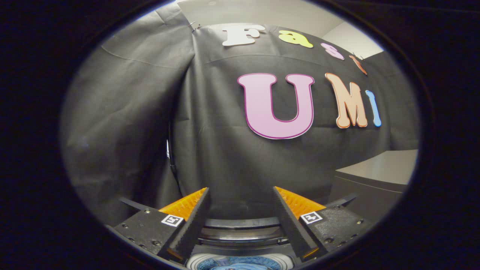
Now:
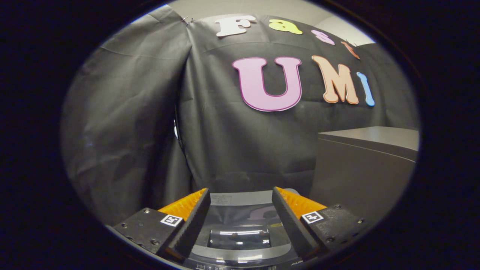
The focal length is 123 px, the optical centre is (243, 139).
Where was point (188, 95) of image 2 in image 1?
[184, 114]
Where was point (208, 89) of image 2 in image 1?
[207, 107]
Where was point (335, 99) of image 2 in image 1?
[347, 124]
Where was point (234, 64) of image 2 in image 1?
[239, 80]
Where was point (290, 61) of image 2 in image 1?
[303, 79]
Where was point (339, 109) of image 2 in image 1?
[349, 134]
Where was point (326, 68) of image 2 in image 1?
[339, 87]
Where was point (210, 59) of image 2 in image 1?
[213, 72]
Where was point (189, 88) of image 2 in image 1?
[187, 105]
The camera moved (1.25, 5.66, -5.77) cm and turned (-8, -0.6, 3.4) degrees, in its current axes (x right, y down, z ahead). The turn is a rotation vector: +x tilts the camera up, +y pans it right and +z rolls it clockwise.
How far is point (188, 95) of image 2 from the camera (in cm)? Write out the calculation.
Same point in image 1: (184, 114)
Lens distortion: too large to triangulate
Depth ≈ 40.6 cm
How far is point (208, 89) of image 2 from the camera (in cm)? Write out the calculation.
Same point in image 1: (207, 107)
Lens distortion: too large to triangulate
Depth ≈ 42.7 cm
